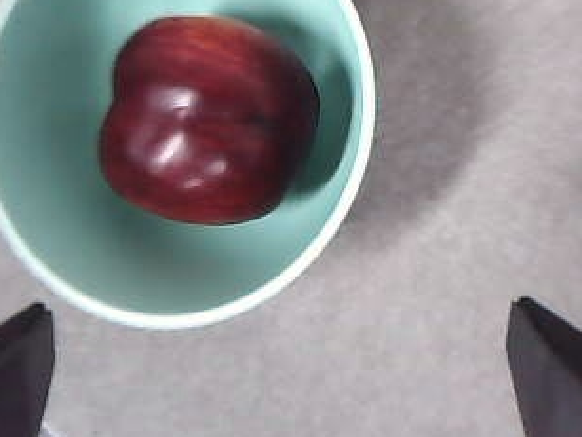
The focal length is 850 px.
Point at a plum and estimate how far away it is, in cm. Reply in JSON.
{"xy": [206, 116], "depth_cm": 23.3}
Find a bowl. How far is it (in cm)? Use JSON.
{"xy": [44, 213], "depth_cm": 26.6}
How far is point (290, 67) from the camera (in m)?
0.248
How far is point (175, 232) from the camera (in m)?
0.282
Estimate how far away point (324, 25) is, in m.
0.264
